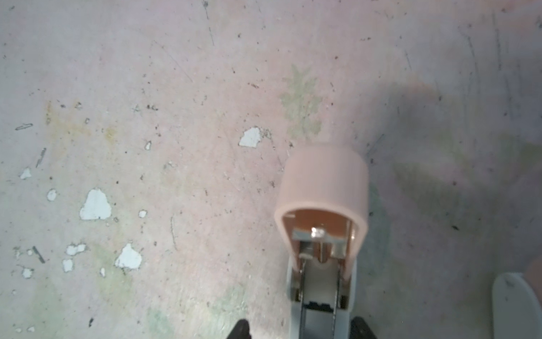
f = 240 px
Operator: For this image, determine the depth of the surface at x=210, y=36. Reply in plain English.
Robot: Somewhere near 14.2 centimeters.
Operator: Compare the surface at x=230, y=140 with the surface at x=299, y=284: which one is closer to the camera? Reply in plain English.
Robot: The surface at x=299, y=284, I think.
Operator: How far into the scene is the surface at x=451, y=316, counting from the camera? Reply in plain English.
Robot: I'd say 9.7 centimeters.
Operator: i need the depth for the surface at x=213, y=100
Reply in plain English.
Robot: Roughly 13.8 centimeters.
Operator: Could you estimate how far the surface at x=467, y=12 is from the camera? Reply in plain English.
Robot: About 10.9 centimeters.
